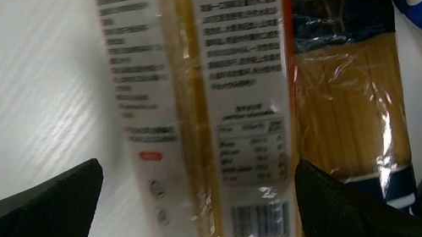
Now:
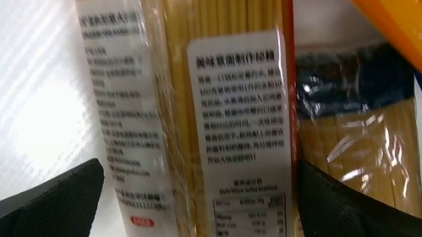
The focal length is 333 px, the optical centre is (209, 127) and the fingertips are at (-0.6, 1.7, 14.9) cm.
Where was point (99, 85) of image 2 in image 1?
[108, 25]
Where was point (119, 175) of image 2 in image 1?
[128, 112]
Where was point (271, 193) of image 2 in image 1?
[271, 117]
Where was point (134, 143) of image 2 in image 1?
[141, 77]
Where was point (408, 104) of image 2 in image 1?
[389, 37]
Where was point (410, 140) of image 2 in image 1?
[393, 72]
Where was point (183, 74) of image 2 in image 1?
[186, 4]
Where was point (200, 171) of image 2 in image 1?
[204, 98]
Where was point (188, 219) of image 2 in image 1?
[194, 149]
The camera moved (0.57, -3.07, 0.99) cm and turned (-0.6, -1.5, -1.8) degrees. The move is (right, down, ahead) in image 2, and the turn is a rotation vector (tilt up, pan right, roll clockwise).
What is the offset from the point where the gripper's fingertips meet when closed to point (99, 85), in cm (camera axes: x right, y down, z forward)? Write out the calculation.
Match in image 1: (108, 25)
Lens distortion: small
Corrected for the turn = (108, 25) rotated by (0.6, 1.5, 1.8) degrees = (120, 19)
Disparity in y = 19 - 85 = -66 px
Pixels from centre = 19 - 127 = -108 px
Depth = (focal length × move down - pixels from centre × move ahead) / disparity = (333 × (-3.07) - (-108) × 0.99) / (-66) = (-1022.31 - (-106.92)) / (-66) = -915.39 / (-66) = 13.9 cm
Right of the camera = (x - centre x) × depth / focal length = (99 - 209) × 13.9 / 333 = -4.6 cm
Down from the camera = (y - centre y) × depth / focal length = (85 - 127) × 13.9 / 333 = -1.8 cm
Offset = (right, down, depth) - fingertips = (-4.6, -1.8, 13.9) - (-0.6, 1.7, 14.9) = (-4.0, -3.5, -1.0) cm
Between the fingers? no
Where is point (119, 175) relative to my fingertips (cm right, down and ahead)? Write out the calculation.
Match in image 1: (128, 112)
Lens distortion: small
Corrected for the turn = (128, 112) rotated by (0.6, 1.5, 1.8) degrees = (138, 106)
Disparity in y = 106 - 175 = -69 px
Pixels from centre = 106 - 127 = -21 px
Depth = (focal length × move down - pixels from centre × move ahead) / disparity = (333 × (-3.07) - (-21) × 0.99) / (-69) = (-1022.31 - (-20.79)) / (-69) = -1001.52 / (-69) = 14.5 cm
Right of the camera = (x - centre x) × depth / focal length = (119 - 209) × 14.5 / 333 = -3.9 cm
Down from the camera = (y - centre y) × depth / focal length = (175 - 127) × 14.5 / 333 = 2.1 cm
Offset = (right, down, depth) - fingertips = (-3.9, 2.1, 14.5) - (-0.6, 1.7, 14.9) = (-3.3, 0.4, -0.4) cm
Between the fingers? maybe
